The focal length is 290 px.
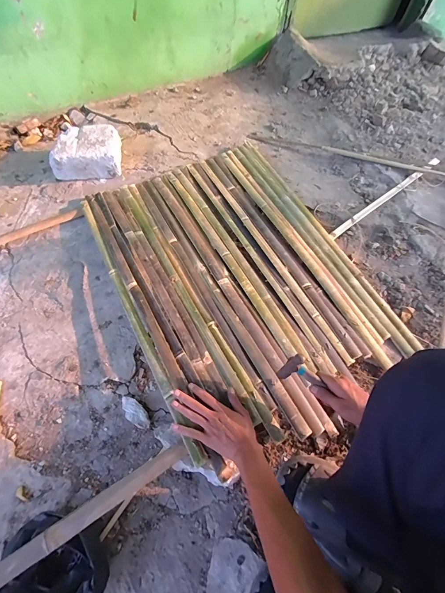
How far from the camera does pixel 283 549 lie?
381mm

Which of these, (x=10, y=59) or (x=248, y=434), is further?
(x=10, y=59)

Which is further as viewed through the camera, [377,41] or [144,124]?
[377,41]

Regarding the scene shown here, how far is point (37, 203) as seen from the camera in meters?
1.062

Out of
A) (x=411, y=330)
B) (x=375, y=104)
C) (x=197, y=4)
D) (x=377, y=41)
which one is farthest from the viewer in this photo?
(x=377, y=41)

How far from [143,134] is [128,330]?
0.912m

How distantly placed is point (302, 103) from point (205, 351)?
132.7 cm

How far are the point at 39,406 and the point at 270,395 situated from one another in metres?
0.564

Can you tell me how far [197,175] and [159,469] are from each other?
0.956 metres

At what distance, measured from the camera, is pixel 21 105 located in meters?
1.237

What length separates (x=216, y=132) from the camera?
128.8cm

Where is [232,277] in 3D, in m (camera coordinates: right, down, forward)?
(0.030, -0.056, 0.865)

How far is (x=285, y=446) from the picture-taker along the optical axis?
0.702 m

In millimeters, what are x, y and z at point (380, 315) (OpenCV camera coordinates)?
(467, 55, 858)

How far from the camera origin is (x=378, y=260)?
1.013m

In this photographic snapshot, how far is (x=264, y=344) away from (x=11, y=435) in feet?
2.094

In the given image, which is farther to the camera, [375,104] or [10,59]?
[375,104]

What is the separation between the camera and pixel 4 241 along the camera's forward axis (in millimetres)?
965

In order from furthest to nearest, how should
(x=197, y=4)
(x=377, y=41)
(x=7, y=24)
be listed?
(x=377, y=41) > (x=197, y=4) > (x=7, y=24)

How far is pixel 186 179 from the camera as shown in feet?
3.591

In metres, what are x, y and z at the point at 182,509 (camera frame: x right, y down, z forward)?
(-0.086, 0.456, 0.642)

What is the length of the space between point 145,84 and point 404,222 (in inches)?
51.99

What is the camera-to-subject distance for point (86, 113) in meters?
1.317
